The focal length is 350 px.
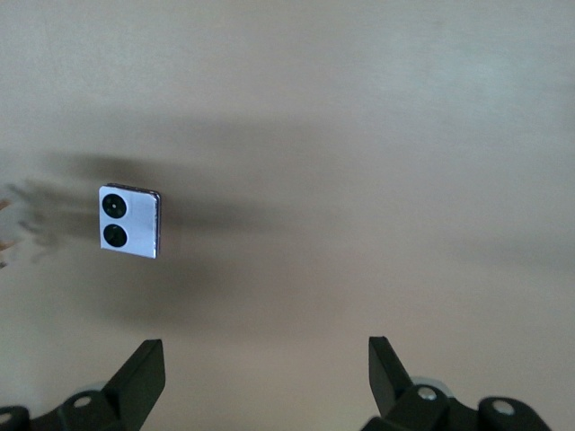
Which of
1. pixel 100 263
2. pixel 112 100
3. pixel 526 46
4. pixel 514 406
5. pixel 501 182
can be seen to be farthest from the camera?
pixel 100 263

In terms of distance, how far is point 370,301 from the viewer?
434mm

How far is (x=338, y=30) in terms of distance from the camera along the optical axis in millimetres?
345

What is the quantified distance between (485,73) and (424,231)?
173 millimetres

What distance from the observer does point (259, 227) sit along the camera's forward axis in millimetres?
424

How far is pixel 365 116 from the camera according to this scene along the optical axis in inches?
14.44

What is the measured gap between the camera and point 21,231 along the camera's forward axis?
1.541 feet

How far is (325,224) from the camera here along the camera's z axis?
0.410 metres

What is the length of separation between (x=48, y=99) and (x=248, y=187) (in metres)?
0.259

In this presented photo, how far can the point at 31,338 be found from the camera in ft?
1.747

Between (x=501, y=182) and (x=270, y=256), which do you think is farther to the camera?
(x=270, y=256)

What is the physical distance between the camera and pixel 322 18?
34.3 cm

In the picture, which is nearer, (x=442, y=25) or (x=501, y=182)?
(x=442, y=25)

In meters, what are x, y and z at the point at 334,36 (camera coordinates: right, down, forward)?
(0.045, -0.181, 0.347)

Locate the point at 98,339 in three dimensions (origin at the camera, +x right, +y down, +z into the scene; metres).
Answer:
(-0.286, 0.184, 0.515)

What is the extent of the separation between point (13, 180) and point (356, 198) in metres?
0.438

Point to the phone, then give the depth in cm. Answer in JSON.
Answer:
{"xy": [131, 222], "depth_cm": 42.4}

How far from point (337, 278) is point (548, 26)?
331 mm
